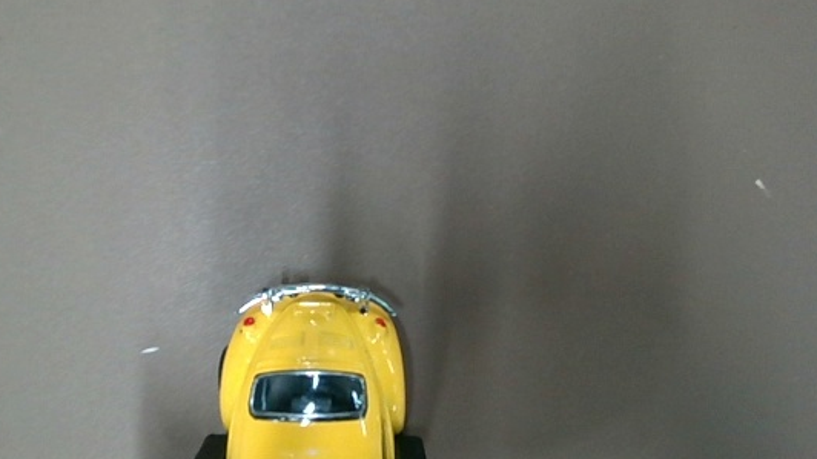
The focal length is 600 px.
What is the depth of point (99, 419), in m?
0.164
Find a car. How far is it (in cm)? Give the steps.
Position in the image: (312, 395)
Opposite edges: (228, 445), (393, 445)
Span in pixels = 393 - 228 = 165 px
Physical span ≈ 3.9 cm
Depth = focal length × physical span / span in pixels = 600 × 3.9 / 165 = 14.2 cm
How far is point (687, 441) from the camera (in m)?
0.165
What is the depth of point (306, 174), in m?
0.161
